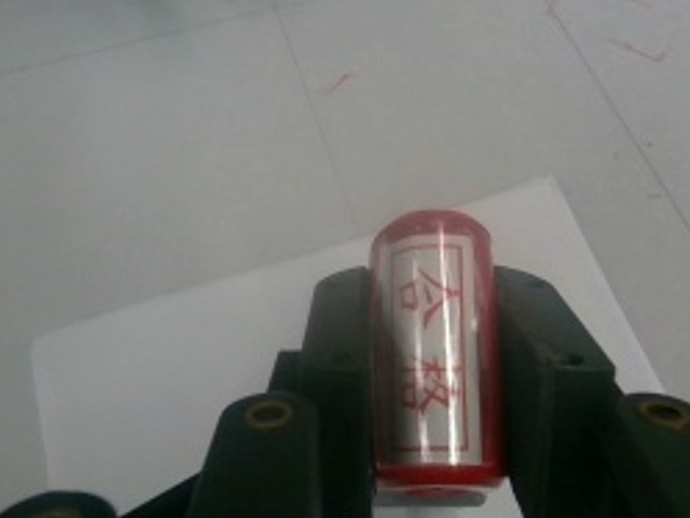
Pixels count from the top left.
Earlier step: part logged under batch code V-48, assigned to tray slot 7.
Q1. Which sits closer to the camera, the red cylindrical stamp at <433, 355> or the surface at <187, 195>, in this frame? Answer in a sentence.
A1. Measured from the camera, the closer of the red cylindrical stamp at <433, 355> and the surface at <187, 195> is the red cylindrical stamp at <433, 355>.

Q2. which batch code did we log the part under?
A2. The part was logged under batch code V-48.

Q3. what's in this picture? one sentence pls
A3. A dark gripper is holding a small red cylinder with a silvery label and red Chinese characters, above a white sheet on a pale surface.

Q4. I need to know: is the surface at <464, 106> over 30 cm from the camera?
A4. No

Q5. Guess how far the surface at <430, 419> is from the lens. Answer in a sentence.
A5. The surface at <430, 419> lies at roughly 8.6 cm from the camera.

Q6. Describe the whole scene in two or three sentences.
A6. Two dark gripper jaws sit on either side of a shiny red cylinder with a silver-and-red label. Behind it is a white sheet lying on a light grey surface with thin lines and a few reddish marks. The lighting is fairly dim and the image is a bit soft.

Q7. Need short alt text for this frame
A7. Red labelled cylinder held between dark gripper jaws over a white sheet.

